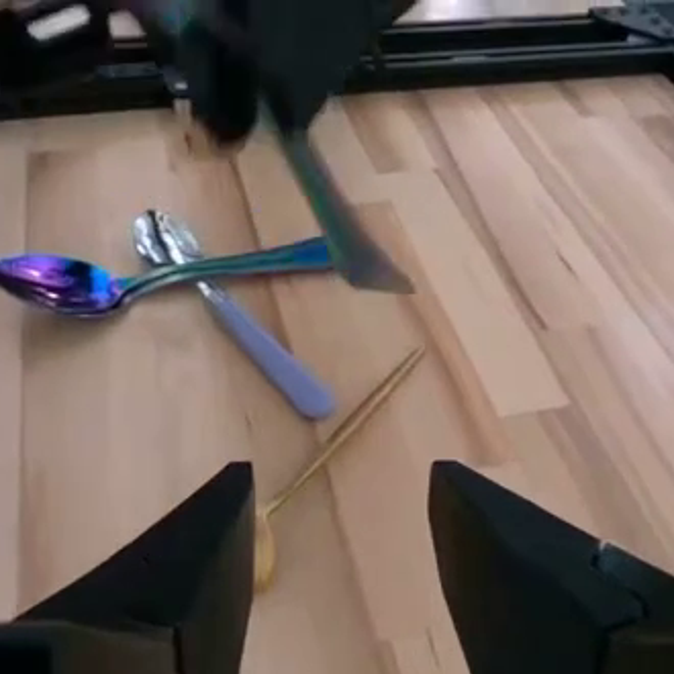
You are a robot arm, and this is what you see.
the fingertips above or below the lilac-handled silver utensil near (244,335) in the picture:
Below.
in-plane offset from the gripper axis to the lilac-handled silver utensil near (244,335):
Left by 0.036 m; down by 0.050 m.
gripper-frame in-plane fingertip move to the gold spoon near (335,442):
Right by 0.010 m; down by 0.087 m.
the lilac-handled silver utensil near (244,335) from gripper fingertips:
0.245 m.
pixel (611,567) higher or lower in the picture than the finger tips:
Lower.
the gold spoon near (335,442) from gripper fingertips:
0.206 m.
